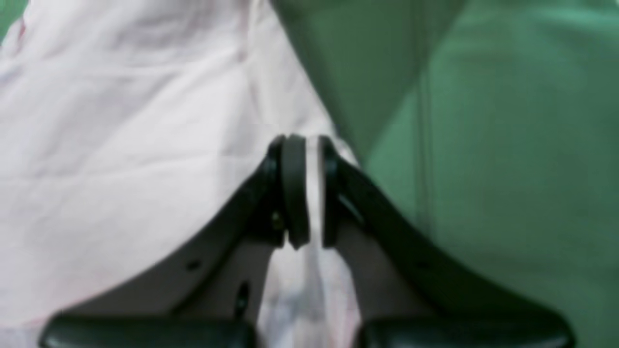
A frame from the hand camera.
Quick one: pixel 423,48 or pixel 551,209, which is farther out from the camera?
The farther one is pixel 423,48.

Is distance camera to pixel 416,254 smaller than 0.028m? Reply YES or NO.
NO.

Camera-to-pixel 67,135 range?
I'd estimate 0.172m.

